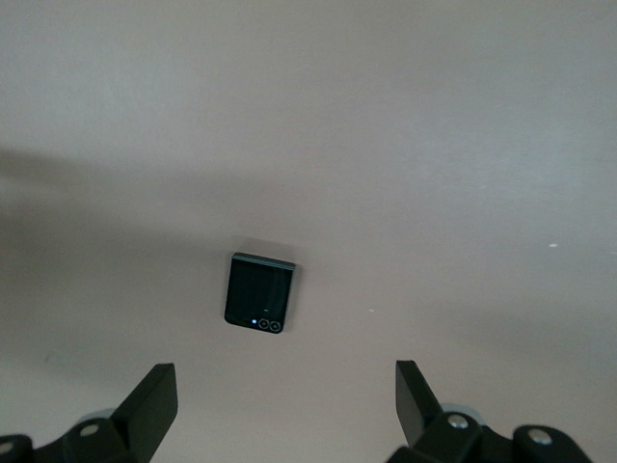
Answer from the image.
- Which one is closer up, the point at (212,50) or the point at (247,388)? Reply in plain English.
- Of the point at (212,50) and the point at (247,388), the camera is closer to the point at (212,50).
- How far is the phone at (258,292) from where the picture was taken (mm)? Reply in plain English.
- In camera coordinates, the phone at (258,292) has a depth of 424 mm.
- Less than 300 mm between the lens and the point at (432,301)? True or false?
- false
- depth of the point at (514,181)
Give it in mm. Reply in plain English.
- The point at (514,181) is at a depth of 388 mm.
